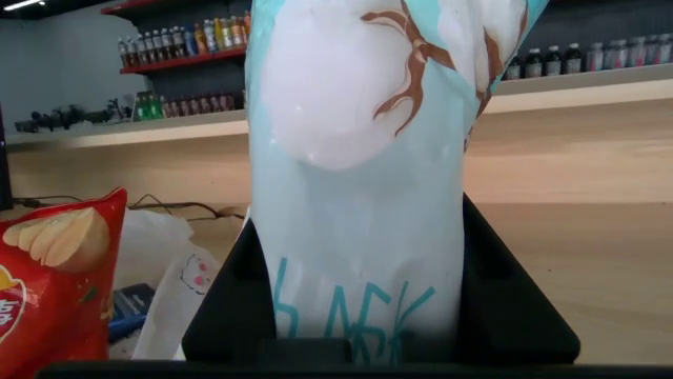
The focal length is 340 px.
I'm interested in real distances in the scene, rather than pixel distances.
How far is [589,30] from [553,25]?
6.32 inches

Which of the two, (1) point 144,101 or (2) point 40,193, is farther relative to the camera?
(1) point 144,101

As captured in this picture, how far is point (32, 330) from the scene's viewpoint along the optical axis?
0.615 feet

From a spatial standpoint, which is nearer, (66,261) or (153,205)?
(66,261)

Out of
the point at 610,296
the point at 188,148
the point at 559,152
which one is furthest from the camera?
the point at 188,148

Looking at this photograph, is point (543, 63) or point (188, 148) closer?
point (188, 148)

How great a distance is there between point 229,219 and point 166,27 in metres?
2.058

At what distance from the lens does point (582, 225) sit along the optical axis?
0.383m

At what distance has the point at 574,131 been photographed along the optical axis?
403 mm

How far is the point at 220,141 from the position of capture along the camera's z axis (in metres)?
0.564

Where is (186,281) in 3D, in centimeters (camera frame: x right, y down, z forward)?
(-12.0, 7.5, 27.9)

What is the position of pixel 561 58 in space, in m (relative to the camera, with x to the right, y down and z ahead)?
(1.036, -0.596, 1.549)

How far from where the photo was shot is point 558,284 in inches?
11.82

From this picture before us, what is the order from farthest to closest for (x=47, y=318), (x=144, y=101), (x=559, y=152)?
(x=144, y=101) → (x=559, y=152) → (x=47, y=318)

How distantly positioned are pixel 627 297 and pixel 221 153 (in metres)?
0.541

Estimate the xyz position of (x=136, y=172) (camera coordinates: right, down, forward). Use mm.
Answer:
(-378, -33, 653)

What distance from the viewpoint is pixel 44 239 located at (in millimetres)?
196

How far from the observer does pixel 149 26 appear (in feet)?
7.028

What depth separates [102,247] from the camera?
21.9 cm

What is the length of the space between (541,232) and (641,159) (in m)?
0.152

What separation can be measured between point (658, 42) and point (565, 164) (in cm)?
164.1

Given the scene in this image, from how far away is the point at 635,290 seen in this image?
0.283 meters
